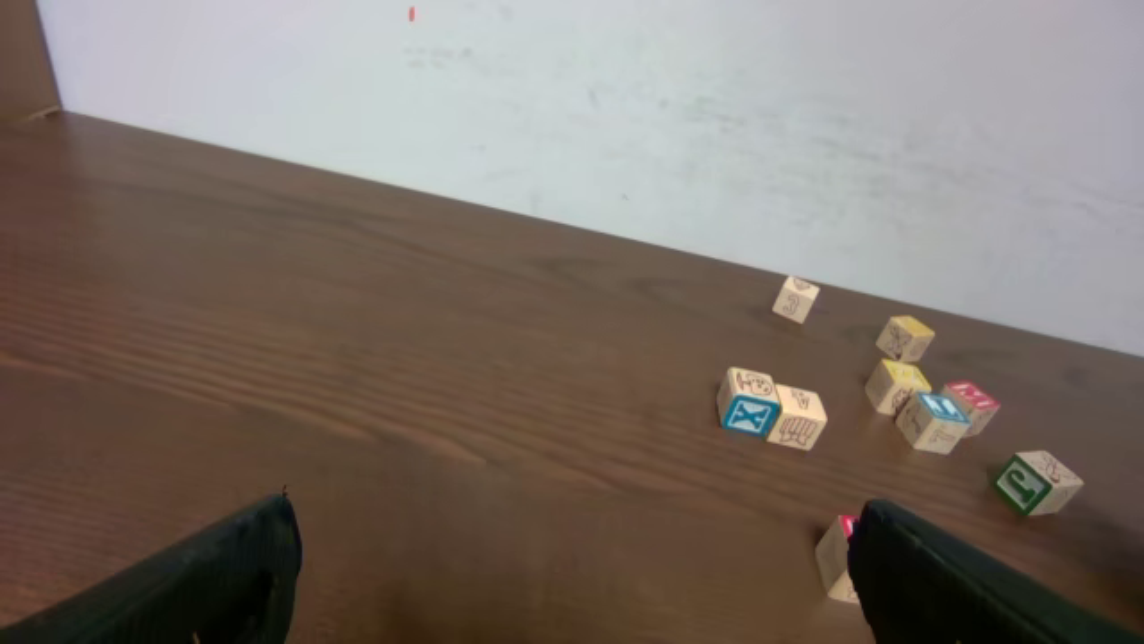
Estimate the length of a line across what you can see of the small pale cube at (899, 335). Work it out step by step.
Real span ≈ 3.8 cm
Edge pixels: (885, 326), (923, 351)
Span in pixels = √((923 - 885)² + (351 - 326)²) = 45 px
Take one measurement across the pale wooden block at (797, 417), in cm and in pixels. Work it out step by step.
Real span ≈ 3.8 cm
Edge pixels: (791, 447), (804, 391)
Span in pixels = √((804 - 791)² + (447 - 391)²) = 57 px
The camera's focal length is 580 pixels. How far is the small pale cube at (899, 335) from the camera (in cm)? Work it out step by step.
Depth = focal length × real span / span in pixels = 580 × 3.8 / 45 = 49.0 cm
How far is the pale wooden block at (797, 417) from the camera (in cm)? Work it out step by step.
Depth = focal length × real span / span in pixels = 580 × 3.8 / 57 = 38.7 cm
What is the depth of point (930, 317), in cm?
61.5
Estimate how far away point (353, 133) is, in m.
0.577
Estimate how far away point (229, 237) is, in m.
0.460
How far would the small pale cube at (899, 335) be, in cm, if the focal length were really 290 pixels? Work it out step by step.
Depth = focal length × real span / span in pixels = 290 × 3.8 / 45 = 24.5 cm
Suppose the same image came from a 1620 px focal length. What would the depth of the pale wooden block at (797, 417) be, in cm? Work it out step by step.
Depth = focal length × real span / span in pixels = 1620 × 3.8 / 57 = 108.0 cm
